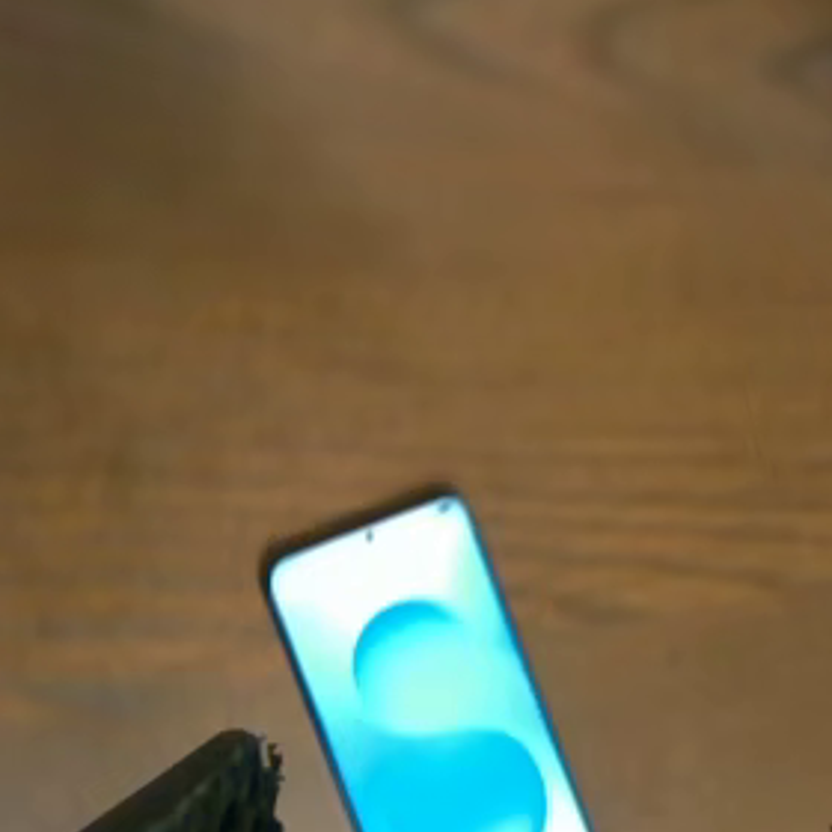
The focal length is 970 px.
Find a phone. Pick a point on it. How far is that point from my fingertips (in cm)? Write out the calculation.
Where the fingertips would meet: at (551, 788), depth ≈ 9.5 cm
Phone: at (384, 592), depth ≈ 32.5 cm
Forward = object depth − fingertip depth = 32.5 − 9.5 = 23.0 cm
Right of the fingertips ≈ -5.8 cm
Down from the fingertips ≈ 1.5 cm
Distance = √(forward² + right² + down²) = √(23.0² + (-5.8)² + 1.5²) = 23.8 cm
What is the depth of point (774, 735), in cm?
39.4
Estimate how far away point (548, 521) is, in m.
0.37
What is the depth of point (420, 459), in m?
0.35
